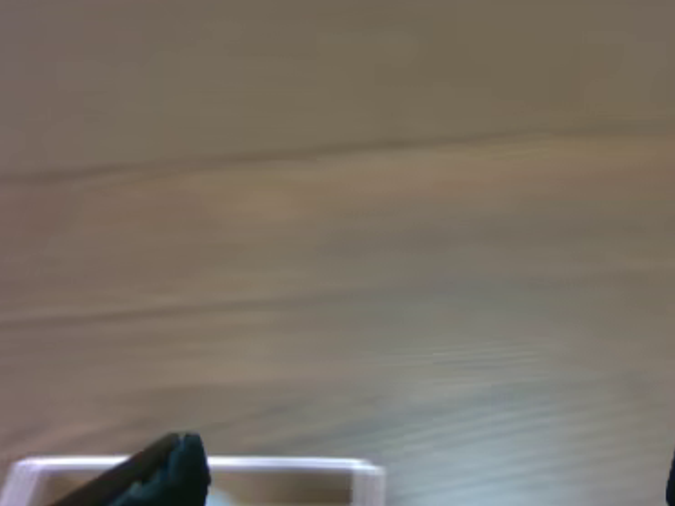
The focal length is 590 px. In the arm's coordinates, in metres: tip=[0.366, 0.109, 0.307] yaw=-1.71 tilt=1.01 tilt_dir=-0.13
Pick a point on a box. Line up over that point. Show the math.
Box: at (310, 499)
Spot straight below the gripper: below the image
Error right in the image ≈ -0.082 m
Error up in the image ≈ 0.052 m
Image right, in the arm's axes = (cos(yaw), sin(yaw)) = (cos(-1.71), sin(-1.71)) = (-0.139, -0.990)
Image up, in the arm's axes = (-sin(yaw), cos(yaw)) = (0.990, -0.139)
Move = error right × image right + error up × image up = -0.082 × (-0.139, -0.990) + 0.052 × (0.990, -0.139) = (0.063, 0.074) m
Goal = tip + move = (0.366, 0.109) + (0.063, 0.074) = (0.429, 0.183) m
Distance to move = √(0.063² + 0.074²) = 0.097 m
Lined up already (within 0.02 m)? 0.097 ≥ 0.02, so no
